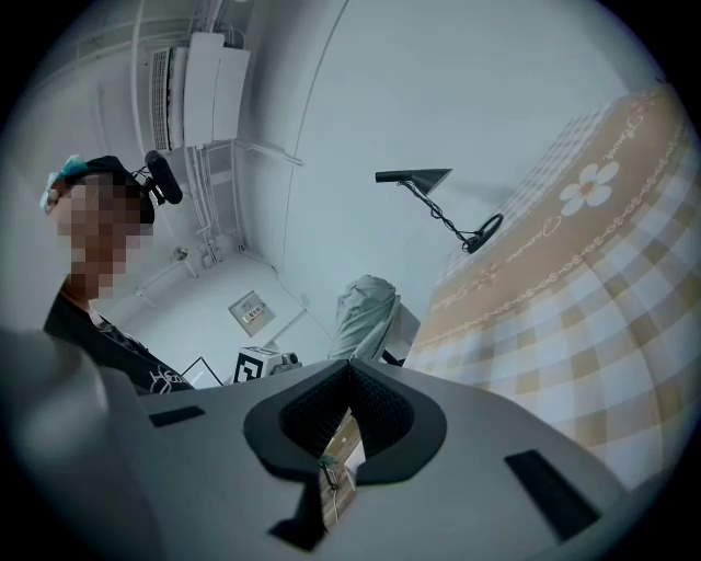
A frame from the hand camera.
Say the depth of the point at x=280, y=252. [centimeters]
About 215.8 centimeters.
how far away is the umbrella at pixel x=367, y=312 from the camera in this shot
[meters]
About 0.211 meters.
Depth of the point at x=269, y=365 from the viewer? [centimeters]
About 20.3 centimeters.
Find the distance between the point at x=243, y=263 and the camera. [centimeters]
About 248.8 centimeters.
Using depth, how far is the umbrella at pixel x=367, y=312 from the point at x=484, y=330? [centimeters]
About 25.6 centimeters.
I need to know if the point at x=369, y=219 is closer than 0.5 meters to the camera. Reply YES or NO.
NO.
